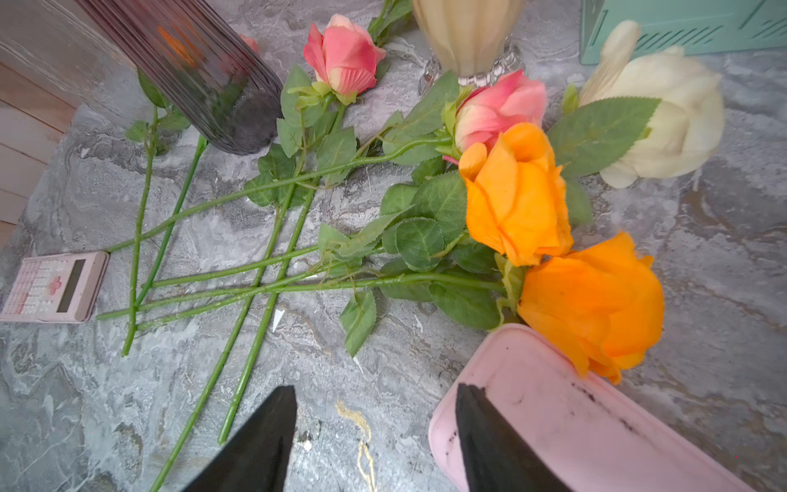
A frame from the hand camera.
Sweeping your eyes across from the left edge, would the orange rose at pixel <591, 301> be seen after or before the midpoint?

After

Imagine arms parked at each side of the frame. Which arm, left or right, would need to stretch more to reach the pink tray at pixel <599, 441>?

Left

